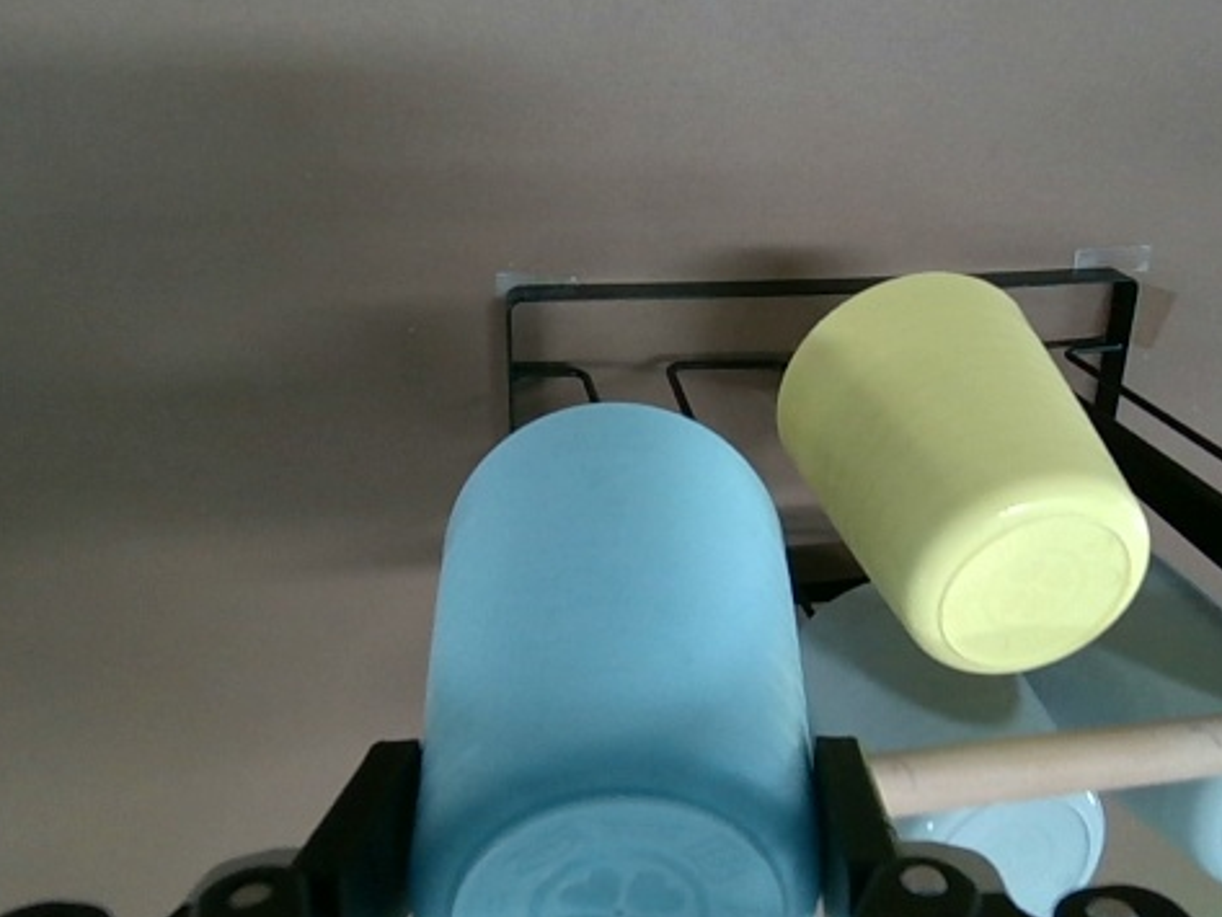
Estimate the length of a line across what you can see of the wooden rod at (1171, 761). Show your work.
Actual size ≈ 1.4 cm
Edge pixels: (1167, 723), (1174, 784)
Size in pixels = √((1174 − 1167)² + (784 − 723)²) = 61 px
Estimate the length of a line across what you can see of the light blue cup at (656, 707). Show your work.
Actual size ≈ 5.8 cm
Edge pixels: (427, 707), (807, 707)
Size in pixels = 807 − 427 = 380 px
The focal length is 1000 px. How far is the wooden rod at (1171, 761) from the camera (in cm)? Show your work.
Distance from the camera = focal length × actual size ÷ size in pixels = 1000 × 1.4 ÷ 61 = 23.0 cm
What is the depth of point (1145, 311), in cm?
38.9
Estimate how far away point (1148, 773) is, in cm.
22.5
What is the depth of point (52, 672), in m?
0.362
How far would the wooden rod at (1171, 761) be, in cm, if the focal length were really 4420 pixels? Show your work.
Distance from the camera = focal length × actual size ÷ size in pixels = 4420 × 1.4 ÷ 61 = 101.4 cm
